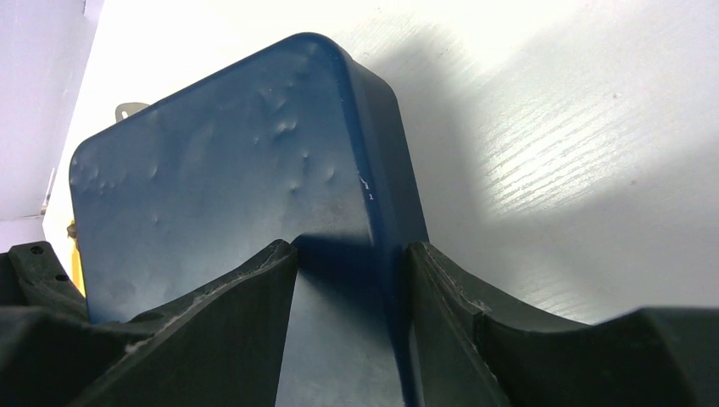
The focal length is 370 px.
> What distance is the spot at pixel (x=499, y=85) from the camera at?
0.156 m
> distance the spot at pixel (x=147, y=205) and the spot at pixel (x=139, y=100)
0.298 m
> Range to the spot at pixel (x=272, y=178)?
0.143 m
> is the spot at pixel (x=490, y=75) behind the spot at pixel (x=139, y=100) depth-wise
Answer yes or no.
No
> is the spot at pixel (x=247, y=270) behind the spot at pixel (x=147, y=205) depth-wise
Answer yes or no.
No
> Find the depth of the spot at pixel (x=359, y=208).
0.126 m
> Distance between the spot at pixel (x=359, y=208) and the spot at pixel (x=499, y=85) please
0.084 m
